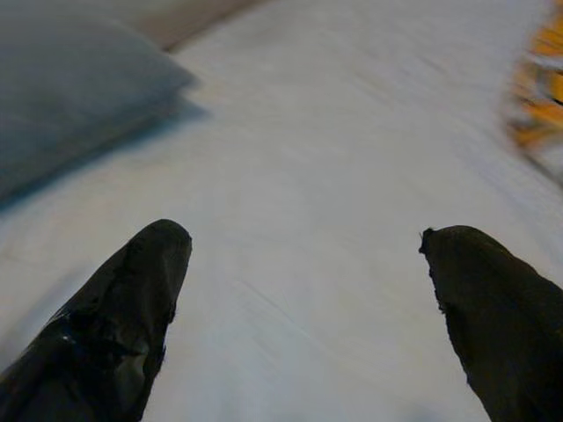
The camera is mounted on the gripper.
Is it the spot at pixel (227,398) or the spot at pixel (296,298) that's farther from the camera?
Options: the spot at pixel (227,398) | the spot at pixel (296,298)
the spot at pixel (296,298)
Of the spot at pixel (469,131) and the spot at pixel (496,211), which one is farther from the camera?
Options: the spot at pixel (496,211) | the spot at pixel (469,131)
the spot at pixel (469,131)
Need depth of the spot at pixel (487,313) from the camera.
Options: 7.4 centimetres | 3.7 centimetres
7.4 centimetres
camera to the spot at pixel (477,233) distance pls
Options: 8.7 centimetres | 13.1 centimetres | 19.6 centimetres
8.7 centimetres
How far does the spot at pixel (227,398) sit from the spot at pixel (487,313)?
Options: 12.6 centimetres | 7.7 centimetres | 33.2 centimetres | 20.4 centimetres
20.4 centimetres
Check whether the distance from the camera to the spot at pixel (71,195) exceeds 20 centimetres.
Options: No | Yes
Yes
